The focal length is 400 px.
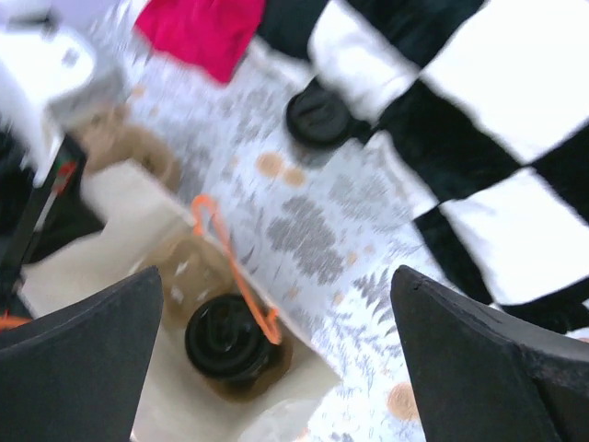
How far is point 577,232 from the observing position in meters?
0.421

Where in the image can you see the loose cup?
[321, 115]

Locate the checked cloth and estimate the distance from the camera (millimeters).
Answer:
[528, 120], 405 millimeters

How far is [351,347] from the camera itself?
523 millimetres

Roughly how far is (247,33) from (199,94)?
0.376 ft

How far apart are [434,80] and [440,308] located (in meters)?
0.394

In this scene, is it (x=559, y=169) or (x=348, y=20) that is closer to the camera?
(x=559, y=169)

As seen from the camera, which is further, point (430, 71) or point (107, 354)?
point (430, 71)

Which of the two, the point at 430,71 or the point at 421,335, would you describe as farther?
the point at 430,71

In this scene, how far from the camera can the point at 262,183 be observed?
576 mm

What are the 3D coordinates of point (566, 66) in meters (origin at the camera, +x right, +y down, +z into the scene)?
(0.258, -0.146, 0.386)

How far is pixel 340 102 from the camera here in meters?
0.506

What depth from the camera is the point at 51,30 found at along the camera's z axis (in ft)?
0.606

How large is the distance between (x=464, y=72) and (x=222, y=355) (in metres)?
0.378

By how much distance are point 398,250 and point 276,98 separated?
29.3 cm

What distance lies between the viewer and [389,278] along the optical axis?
55.3cm

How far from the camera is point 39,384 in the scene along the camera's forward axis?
7.2cm

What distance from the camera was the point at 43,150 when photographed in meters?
0.191

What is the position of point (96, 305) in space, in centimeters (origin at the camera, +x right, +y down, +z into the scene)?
(-5.1, 2.2, 10.0)

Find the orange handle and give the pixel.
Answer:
(234,258)
